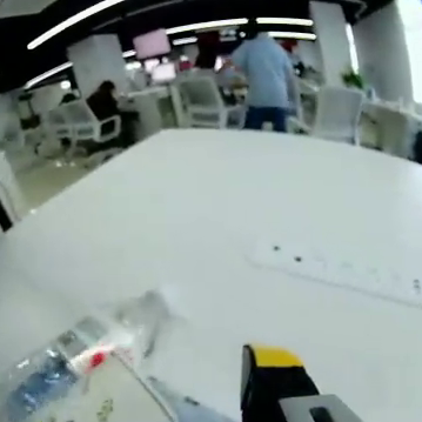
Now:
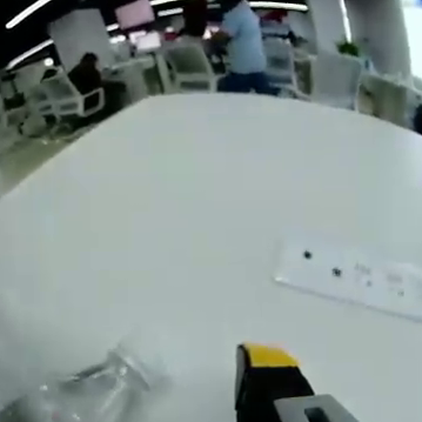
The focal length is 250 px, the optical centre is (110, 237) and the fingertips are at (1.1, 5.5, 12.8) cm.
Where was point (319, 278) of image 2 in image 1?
[293, 267]
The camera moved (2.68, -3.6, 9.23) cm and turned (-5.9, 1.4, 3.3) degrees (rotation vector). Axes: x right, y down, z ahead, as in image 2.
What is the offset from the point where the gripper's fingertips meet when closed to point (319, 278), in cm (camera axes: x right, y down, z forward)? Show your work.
Match in image 1: (293, 267)
Lens distortion: too large to triangulate
Estimated depth ≈ 15.1 cm
Right of the camera ≈ 17.2 cm
Down from the camera ≈ 3.3 cm
Offset = (right, down, depth) - fingertips = (17.2, 3.3, 15.1) - (1.1, 5.5, 12.8) = (16.1, -2.2, 2.3) cm
Would the fingertips close on that exact spot? no
